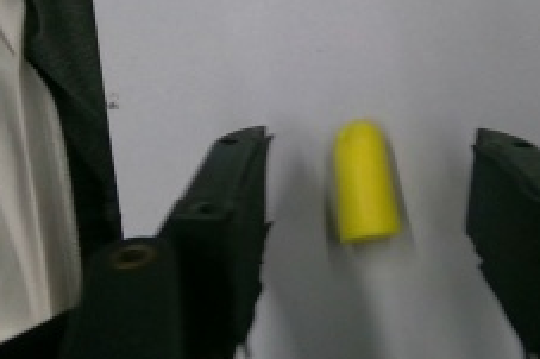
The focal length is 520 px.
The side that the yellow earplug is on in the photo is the right.
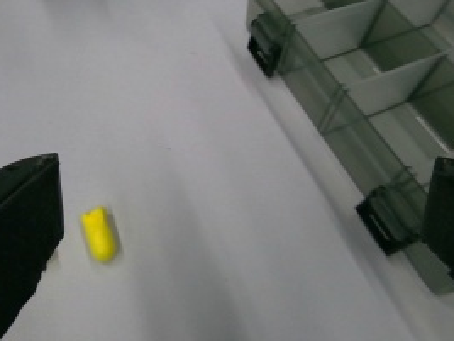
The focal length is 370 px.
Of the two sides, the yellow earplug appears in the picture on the left.
